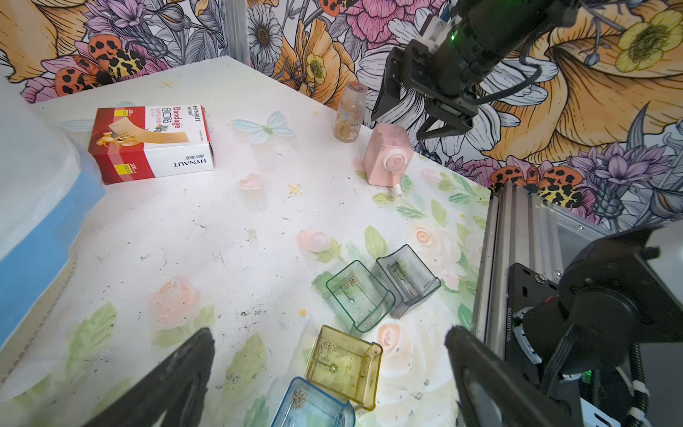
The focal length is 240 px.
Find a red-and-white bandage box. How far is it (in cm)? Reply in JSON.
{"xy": [151, 144], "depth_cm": 31.2}
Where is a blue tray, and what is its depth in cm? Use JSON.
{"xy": [314, 406], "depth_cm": 20.9}
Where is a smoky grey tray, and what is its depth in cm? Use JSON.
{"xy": [406, 281], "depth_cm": 30.3}
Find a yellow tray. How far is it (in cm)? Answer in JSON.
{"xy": [343, 365], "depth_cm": 23.3}
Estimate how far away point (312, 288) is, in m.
0.278
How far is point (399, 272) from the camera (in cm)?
30.9
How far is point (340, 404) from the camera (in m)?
0.193
